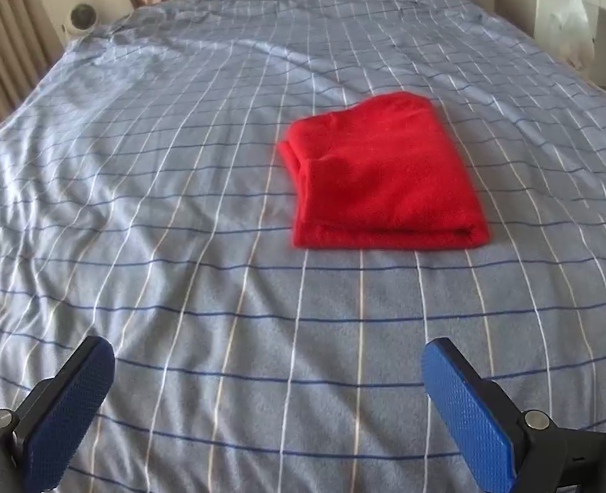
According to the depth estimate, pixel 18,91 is 153.4 centimeters from the camera.
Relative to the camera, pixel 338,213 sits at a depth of 32.1 centimeters.
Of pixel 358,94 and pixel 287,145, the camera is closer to pixel 287,145.
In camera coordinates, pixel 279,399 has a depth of 24.2 centimeters.
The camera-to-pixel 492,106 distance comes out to 48.7 centimeters.
